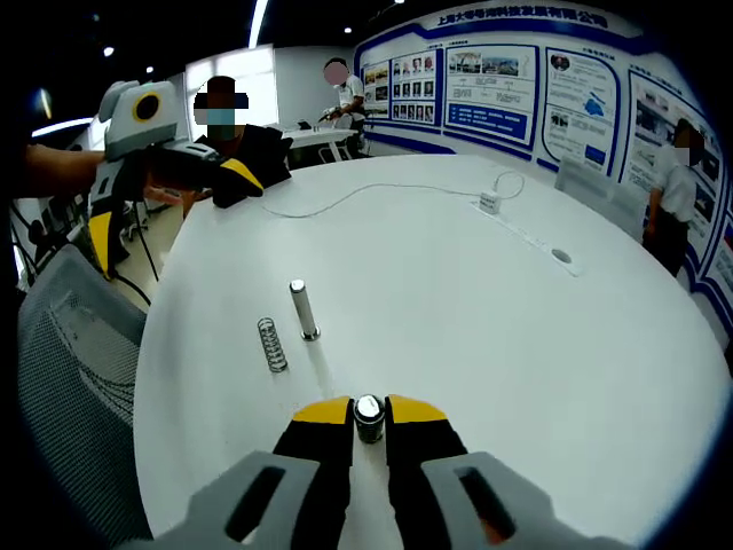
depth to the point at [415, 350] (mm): 192
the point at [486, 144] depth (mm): 1941
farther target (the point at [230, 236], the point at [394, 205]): point at [394, 205]
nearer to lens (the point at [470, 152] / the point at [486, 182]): point at [486, 182]
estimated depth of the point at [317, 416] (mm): 80
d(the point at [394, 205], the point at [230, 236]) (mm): 294
